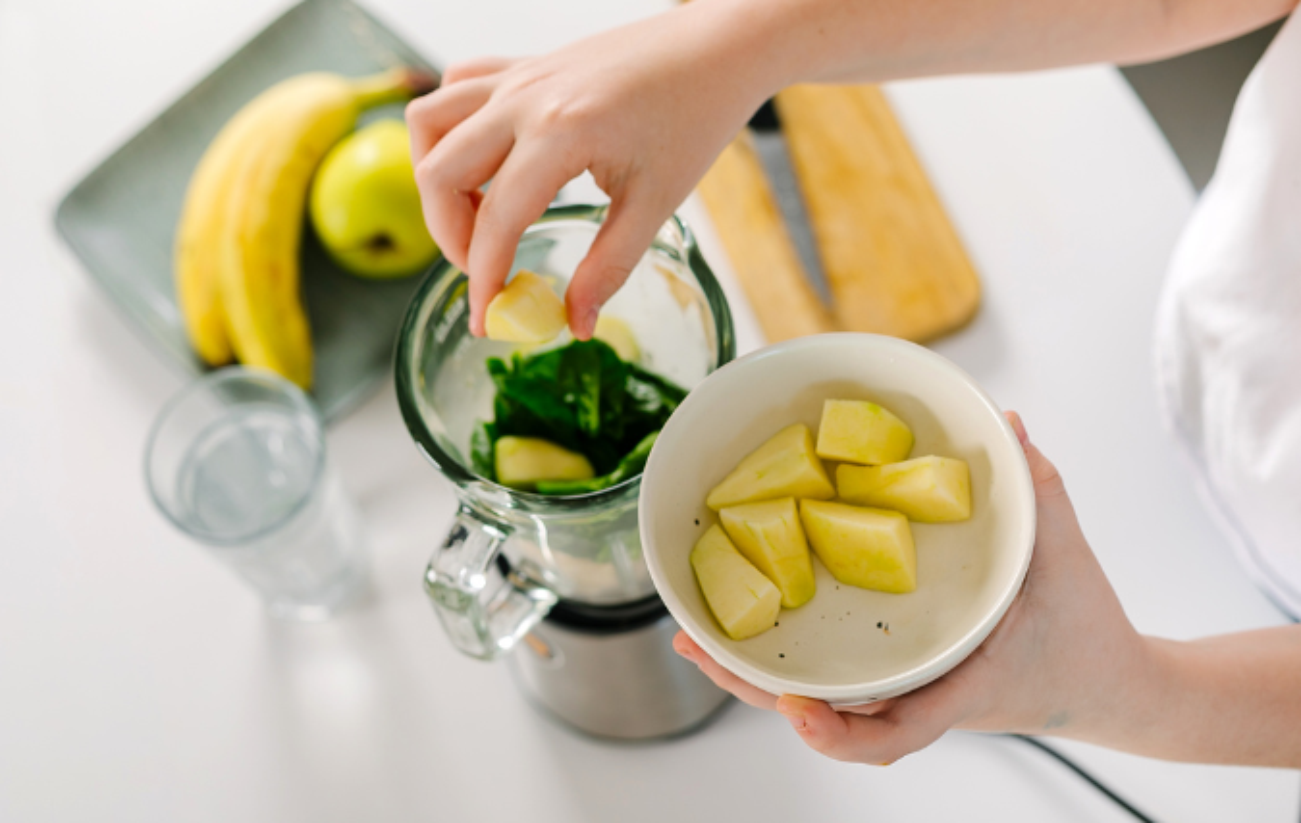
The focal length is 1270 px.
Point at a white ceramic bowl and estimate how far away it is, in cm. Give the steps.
Location: (849, 611)
Endpoints: (679, 411), (999, 615)
Size in the image = √((999 - 679)² + (615 - 411)²) = 379 px
Real size ≈ 12.7 cm
Distance = focal length × real size / size in the image = 1270 × 12.7 / 379 = 42.6 cm
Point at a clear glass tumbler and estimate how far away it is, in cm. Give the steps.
Location: (259, 490)
Endpoints: (187, 388), (340, 606)
Size in the image = √((340 - 187)² + (606 - 388)²) = 266 px
Real size ≈ 13.3 cm
Distance = focal length × real size / size in the image = 1270 × 13.3 / 266 = 63.5 cm
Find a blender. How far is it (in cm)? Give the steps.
Location: (561, 542)
Endpoints: (546, 214), (577, 727)
Size in the image = √((577 - 546)² + (727 - 214)²) = 514 px
Real size ≈ 20.8 cm
Distance = focal length × real size / size in the image = 1270 × 20.8 / 514 = 51.4 cm
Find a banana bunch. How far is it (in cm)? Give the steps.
Location: (265, 216)
Endpoints: (211, 363), (318, 74)
Size in the image = √((318 - 211)² + (363 - 74)²) = 308 px
Real size ≈ 16.8 cm
Distance = focal length × real size / size in the image = 1270 × 16.8 / 308 = 69.3 cm
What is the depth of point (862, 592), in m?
0.433
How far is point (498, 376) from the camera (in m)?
0.509
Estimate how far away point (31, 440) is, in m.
0.696
